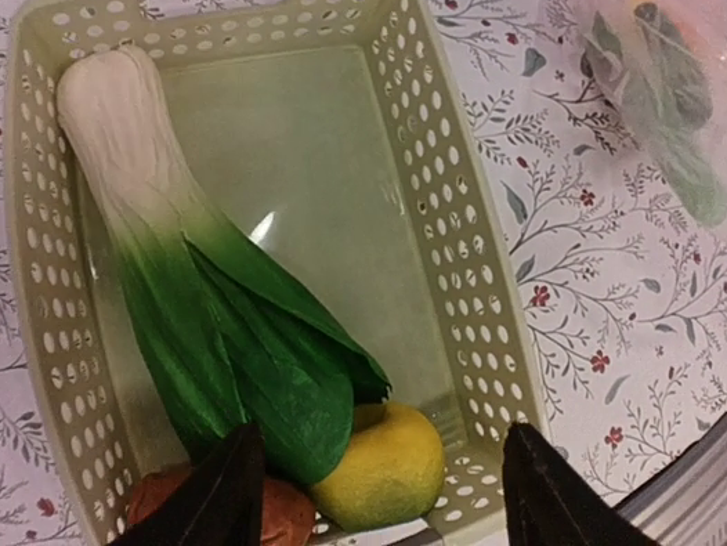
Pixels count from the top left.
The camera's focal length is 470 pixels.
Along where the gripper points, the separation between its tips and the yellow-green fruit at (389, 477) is 50 mm.
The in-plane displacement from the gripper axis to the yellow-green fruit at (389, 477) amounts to 2 mm right and 94 mm down.
